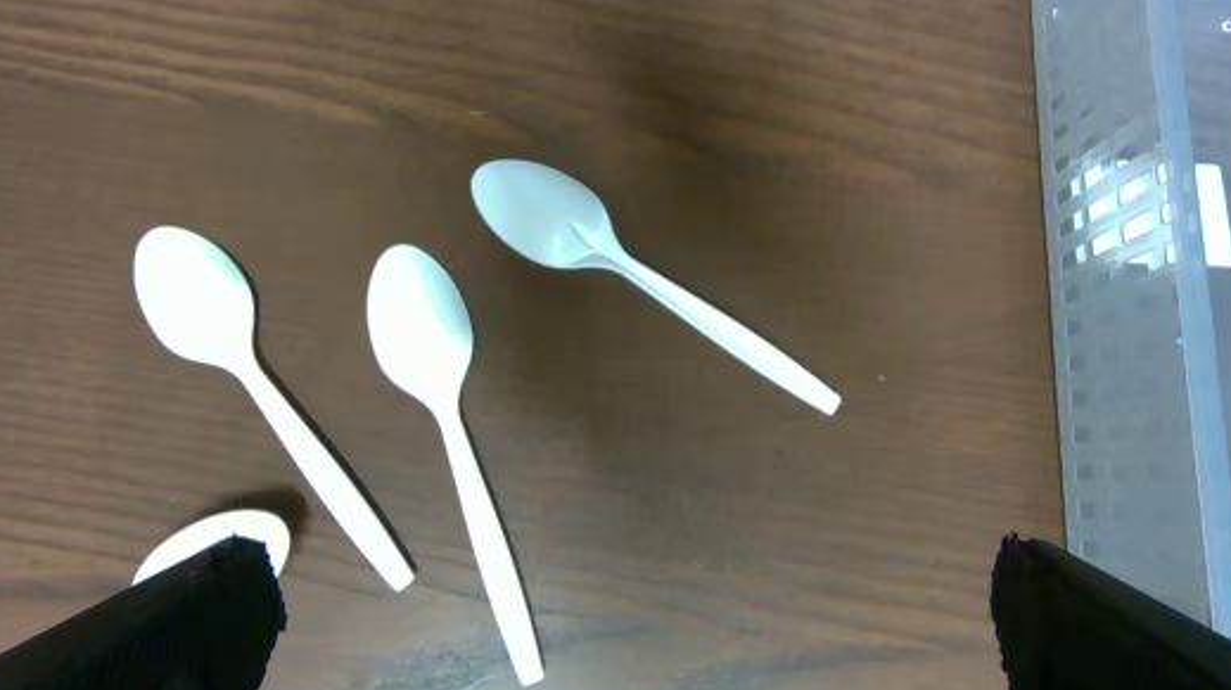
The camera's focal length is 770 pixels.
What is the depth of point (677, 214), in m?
0.31
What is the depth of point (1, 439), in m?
0.28
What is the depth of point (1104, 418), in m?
0.27
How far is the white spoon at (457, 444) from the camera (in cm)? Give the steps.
Real size ~ 16.9 cm
Opposite edges: (392, 247), (537, 681)
Size in the image = sqrt((537 - 392)**2 + (681 - 247)**2) = 458 px
Depth = focal length * real size / size in the image = 770 * 16.9 / 458 = 28.4 cm
